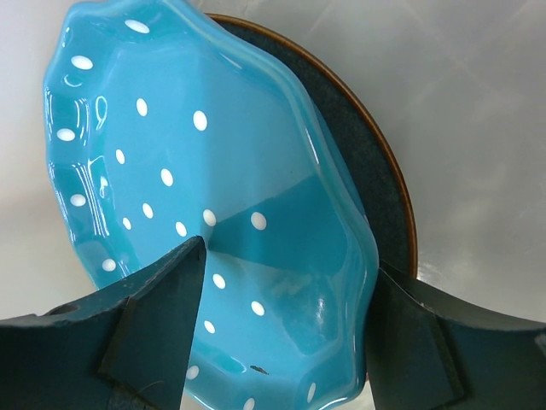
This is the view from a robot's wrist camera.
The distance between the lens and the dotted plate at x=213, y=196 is 14.4 centimeters.
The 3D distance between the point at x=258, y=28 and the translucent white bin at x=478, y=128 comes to 9.4 centimeters.
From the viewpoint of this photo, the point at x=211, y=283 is 16.2 centimeters away.
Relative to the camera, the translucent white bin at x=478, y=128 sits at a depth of 12.9 centimeters.
